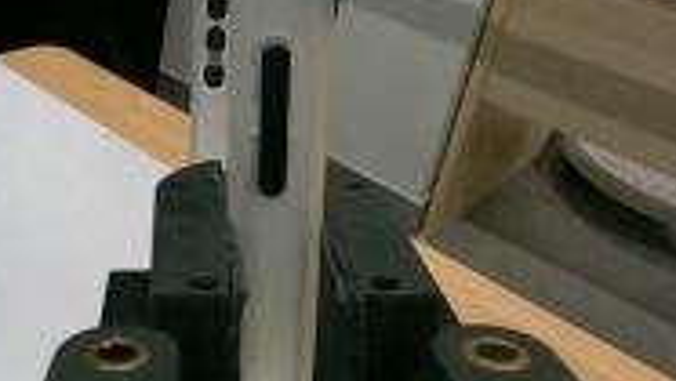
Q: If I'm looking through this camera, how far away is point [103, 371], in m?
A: 0.066 m.
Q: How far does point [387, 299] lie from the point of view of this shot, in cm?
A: 7.7 cm.
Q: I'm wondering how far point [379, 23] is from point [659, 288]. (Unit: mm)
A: 760 mm.
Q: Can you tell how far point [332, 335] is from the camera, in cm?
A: 8.2 cm.
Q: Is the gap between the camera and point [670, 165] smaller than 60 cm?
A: No.
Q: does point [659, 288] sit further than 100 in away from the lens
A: No.
